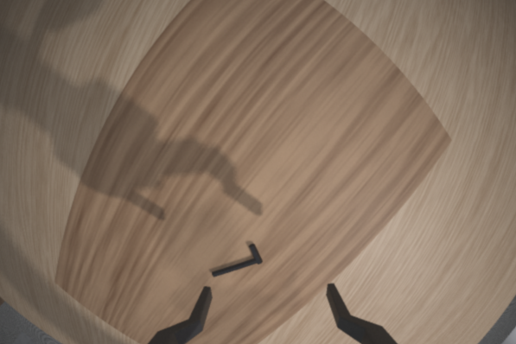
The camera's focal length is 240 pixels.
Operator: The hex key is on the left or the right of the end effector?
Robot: Left, as far as I can tell.
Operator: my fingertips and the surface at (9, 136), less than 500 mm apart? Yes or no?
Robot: yes
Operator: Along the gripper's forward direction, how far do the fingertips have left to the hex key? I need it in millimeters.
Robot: Roughly 51 mm ahead of the tips.
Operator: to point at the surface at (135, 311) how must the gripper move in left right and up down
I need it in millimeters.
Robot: Translate 138 mm to the left and 81 mm down.
